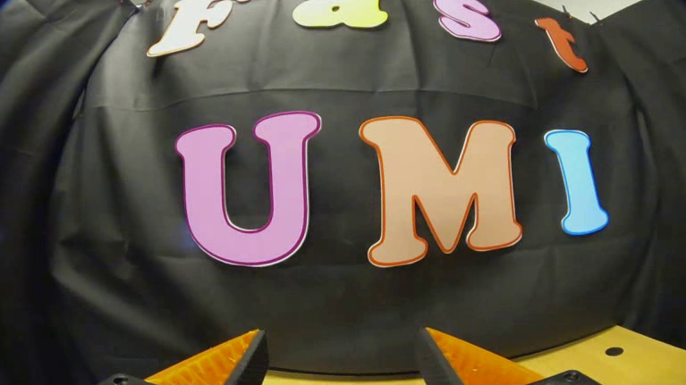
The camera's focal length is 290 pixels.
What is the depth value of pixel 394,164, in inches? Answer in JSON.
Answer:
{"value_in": 19.8}
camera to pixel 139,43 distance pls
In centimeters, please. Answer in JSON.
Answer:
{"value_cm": 55.8}
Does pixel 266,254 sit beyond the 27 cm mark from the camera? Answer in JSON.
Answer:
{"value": true}
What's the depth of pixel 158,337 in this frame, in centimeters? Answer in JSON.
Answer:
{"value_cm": 48.3}
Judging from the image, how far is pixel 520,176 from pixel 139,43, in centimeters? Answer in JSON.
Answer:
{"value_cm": 105.3}
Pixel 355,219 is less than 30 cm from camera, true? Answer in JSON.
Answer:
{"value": false}
